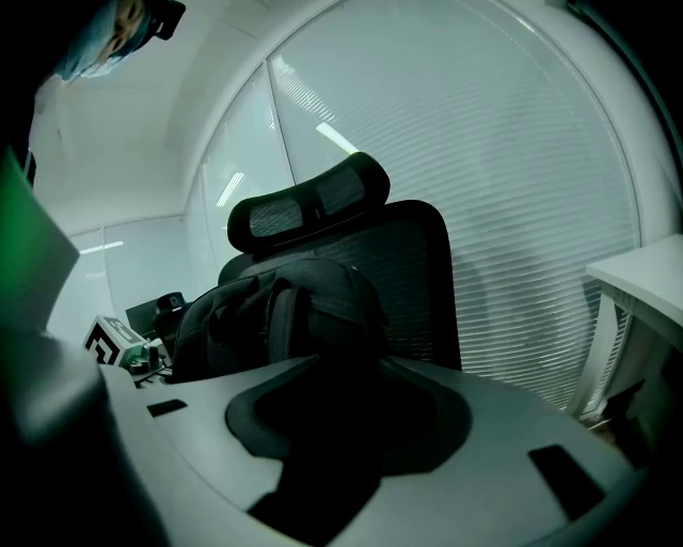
how far past the surface at (407, 234) is the surface at (213, 159), depth-wise
I need it in centimetres. Format: JSON
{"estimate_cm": 71.0}
Give me the range from the camera to the surface at (200, 222). I need it in centimetres. Format: JSON
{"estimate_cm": 143.2}
distance from camera to the surface at (307, 248), in centimetres? Format: JSON
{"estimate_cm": 37.2}
the surface at (237, 181) or the surface at (396, 147) nearer to camera
Format: JSON
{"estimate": "surface at (396, 147)"}
How far apart, point to point, are the surface at (407, 234) and the surface at (237, 181), in centimetres? Format: JSON
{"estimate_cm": 110.4}
Please tell me the depth of the surface at (387, 156) as seen from the camera. I need it in centimetres. Format: JSON
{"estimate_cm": 41.8}
How far does the surface at (200, 222) sit from the surface at (387, 156), in centimetres? Format: JSON
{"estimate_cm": 203.7}
